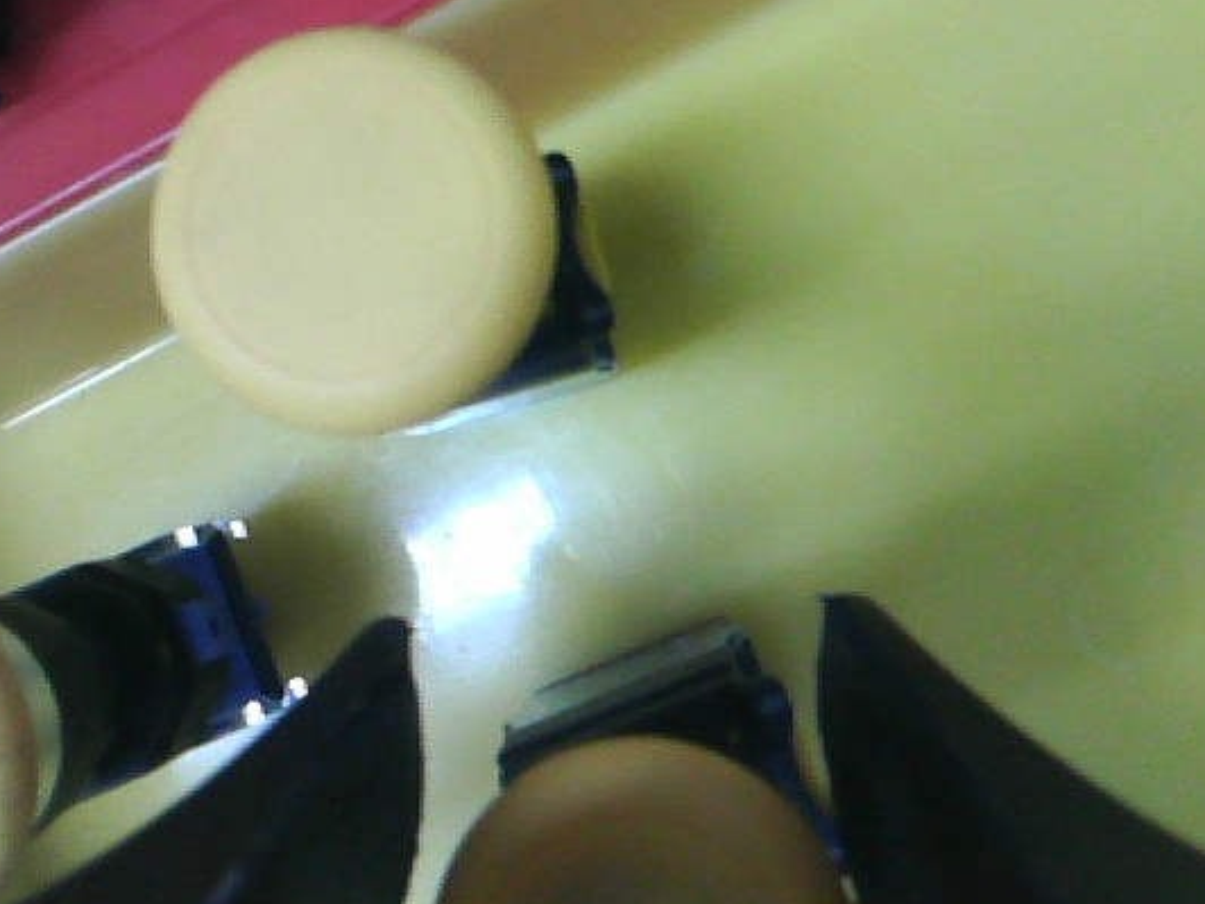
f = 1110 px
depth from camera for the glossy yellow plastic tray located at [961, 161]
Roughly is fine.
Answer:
18cm
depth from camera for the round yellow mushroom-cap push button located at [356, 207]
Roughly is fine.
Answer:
10cm
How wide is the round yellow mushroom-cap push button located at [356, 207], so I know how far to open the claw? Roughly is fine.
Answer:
4cm
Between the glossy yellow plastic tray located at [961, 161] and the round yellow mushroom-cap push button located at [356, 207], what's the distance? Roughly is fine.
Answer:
11cm
